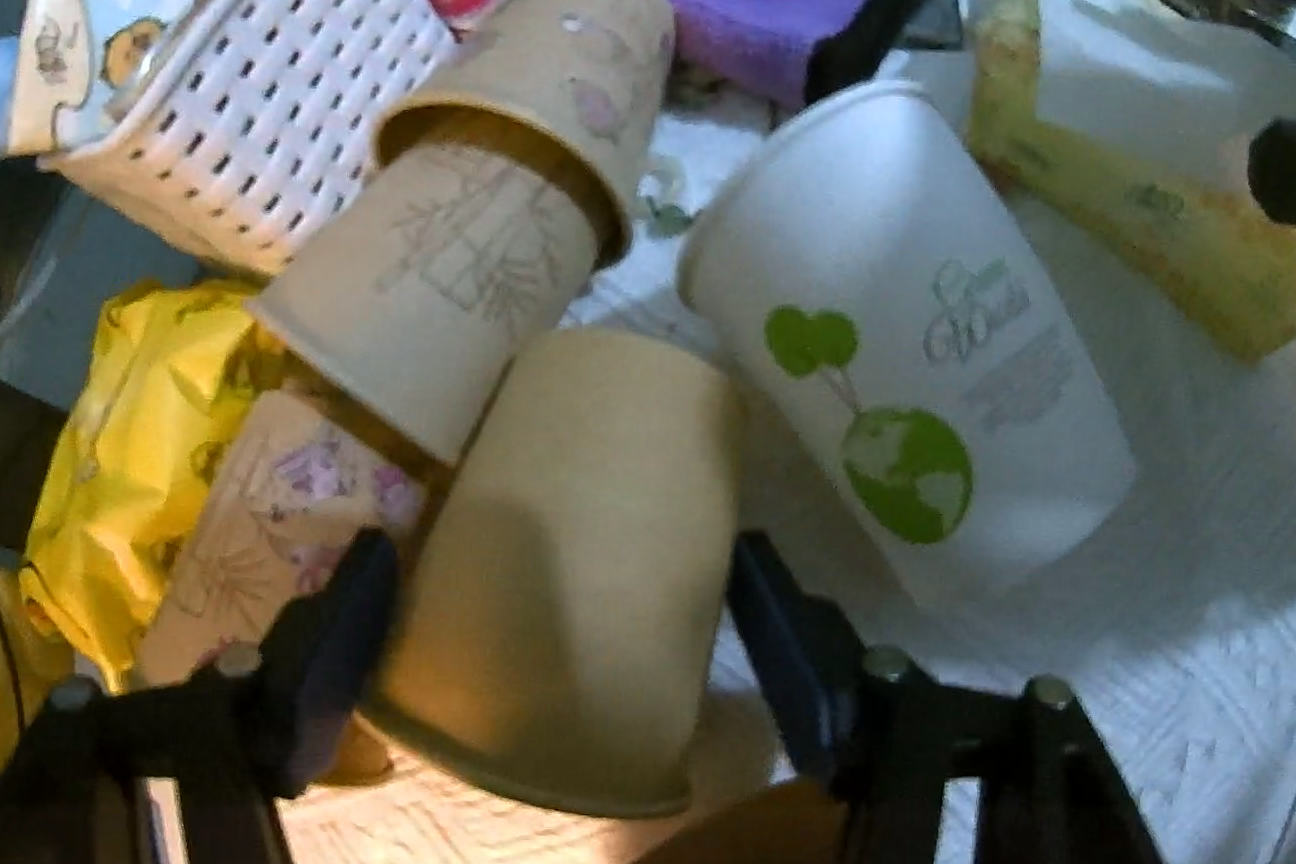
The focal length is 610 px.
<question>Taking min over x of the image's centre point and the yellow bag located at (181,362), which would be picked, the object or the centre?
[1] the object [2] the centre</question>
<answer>1</answer>
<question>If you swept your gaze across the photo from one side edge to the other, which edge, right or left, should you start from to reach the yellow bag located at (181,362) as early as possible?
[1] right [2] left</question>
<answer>2</answer>
